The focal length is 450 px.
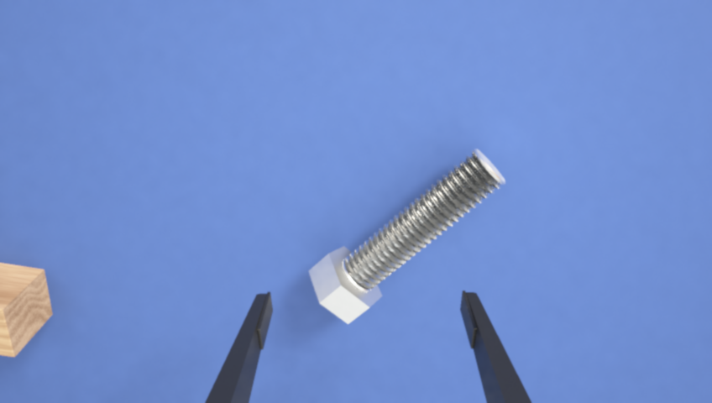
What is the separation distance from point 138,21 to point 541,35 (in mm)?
159

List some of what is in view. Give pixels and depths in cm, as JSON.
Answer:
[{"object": "bolt", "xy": [400, 238], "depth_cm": 19.8}]

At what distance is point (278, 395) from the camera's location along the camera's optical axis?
28.2 cm

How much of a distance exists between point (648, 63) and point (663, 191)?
2.47 inches

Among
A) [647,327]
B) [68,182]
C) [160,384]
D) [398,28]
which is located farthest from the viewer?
[160,384]

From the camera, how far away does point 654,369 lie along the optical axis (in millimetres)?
264

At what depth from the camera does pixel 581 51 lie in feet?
0.593

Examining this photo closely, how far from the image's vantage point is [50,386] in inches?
11.12

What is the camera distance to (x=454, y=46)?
0.181 m

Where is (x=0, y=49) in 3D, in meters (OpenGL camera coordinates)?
(-0.146, 0.062, -0.185)

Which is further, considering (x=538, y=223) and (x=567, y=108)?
(x=538, y=223)

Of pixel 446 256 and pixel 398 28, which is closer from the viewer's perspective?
pixel 398 28

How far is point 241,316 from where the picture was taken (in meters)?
0.251

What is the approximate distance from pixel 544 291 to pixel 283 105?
0.165m

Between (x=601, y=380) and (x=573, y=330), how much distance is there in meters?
0.048

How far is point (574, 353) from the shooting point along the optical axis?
0.259 m

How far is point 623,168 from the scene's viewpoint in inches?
8.05

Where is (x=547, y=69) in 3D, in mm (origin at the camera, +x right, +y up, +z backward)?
(78, 54, -184)
